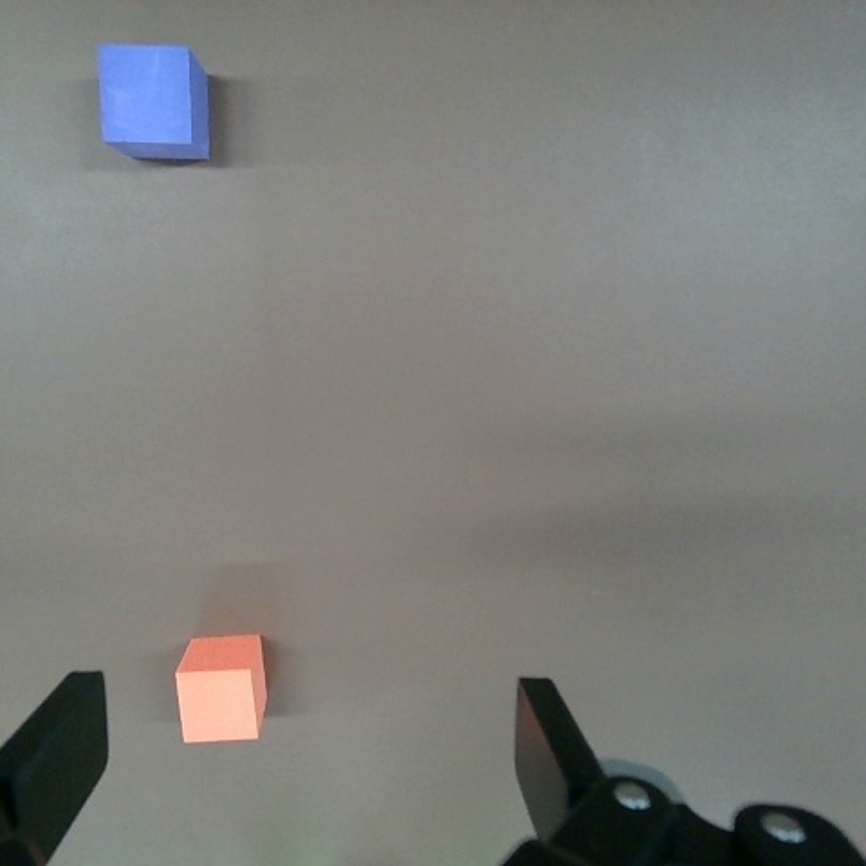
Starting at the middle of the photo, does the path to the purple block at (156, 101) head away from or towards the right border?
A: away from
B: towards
A
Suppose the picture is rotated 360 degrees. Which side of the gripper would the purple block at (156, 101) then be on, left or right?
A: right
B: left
B
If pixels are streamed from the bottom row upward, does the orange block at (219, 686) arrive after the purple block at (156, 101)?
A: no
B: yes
A
